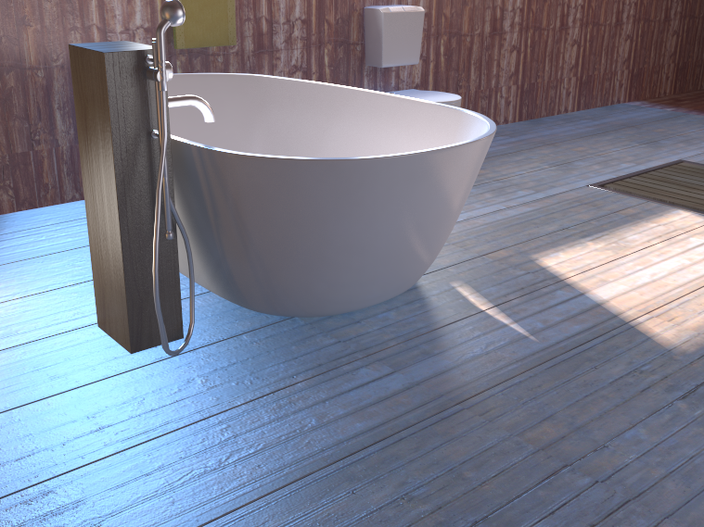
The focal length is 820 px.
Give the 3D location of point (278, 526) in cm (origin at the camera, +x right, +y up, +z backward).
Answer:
(-17, -60, -188)

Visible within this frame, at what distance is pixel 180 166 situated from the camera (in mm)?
2694

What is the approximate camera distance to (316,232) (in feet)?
8.43

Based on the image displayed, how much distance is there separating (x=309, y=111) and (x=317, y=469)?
7.04ft

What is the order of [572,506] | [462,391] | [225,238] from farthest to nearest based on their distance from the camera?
[225,238]
[462,391]
[572,506]

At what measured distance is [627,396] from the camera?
7.99 ft

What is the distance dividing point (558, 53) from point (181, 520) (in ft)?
17.9

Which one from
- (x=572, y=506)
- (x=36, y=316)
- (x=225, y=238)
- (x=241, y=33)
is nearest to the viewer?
(x=572, y=506)

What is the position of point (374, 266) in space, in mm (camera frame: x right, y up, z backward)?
(74, -9, -2743)

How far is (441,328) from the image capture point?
2.86m

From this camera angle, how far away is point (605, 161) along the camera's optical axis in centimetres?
516

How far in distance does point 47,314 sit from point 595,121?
4734 mm

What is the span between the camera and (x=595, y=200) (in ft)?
14.3

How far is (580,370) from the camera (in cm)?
259

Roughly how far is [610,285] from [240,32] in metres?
2.53

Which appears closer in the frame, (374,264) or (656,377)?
(656,377)

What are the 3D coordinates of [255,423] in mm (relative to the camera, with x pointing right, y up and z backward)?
(-266, -442, -2276)

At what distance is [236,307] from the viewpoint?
300cm

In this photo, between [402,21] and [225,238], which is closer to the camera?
[225,238]

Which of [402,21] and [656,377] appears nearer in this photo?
[656,377]

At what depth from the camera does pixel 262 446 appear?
2.17 metres

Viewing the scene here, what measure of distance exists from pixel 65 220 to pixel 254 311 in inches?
57.3

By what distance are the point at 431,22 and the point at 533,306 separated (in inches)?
118
